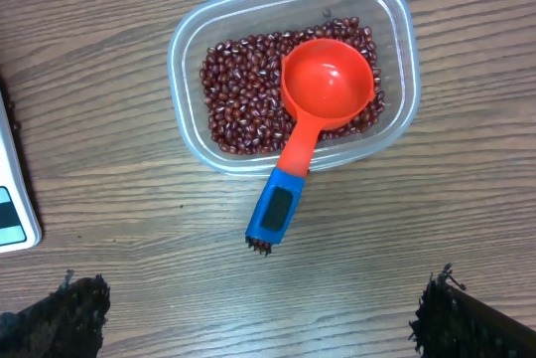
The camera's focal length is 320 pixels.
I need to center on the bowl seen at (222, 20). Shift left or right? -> left
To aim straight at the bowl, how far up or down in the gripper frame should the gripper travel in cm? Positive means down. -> -7.7
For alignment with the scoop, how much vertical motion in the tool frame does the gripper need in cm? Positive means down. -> -2.8
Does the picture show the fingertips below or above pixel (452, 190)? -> below
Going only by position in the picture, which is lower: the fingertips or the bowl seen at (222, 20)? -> the fingertips
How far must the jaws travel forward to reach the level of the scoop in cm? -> 17.1
